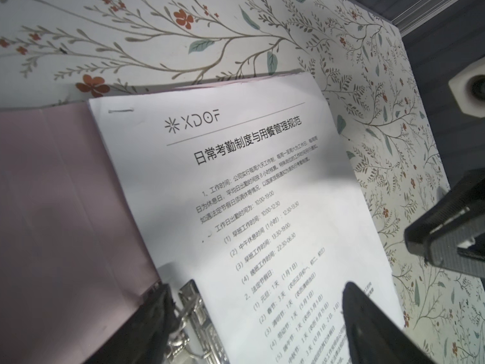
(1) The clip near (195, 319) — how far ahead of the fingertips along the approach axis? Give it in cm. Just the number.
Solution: 1.7
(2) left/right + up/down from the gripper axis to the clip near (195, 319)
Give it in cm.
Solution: left 3.6 and down 4.3
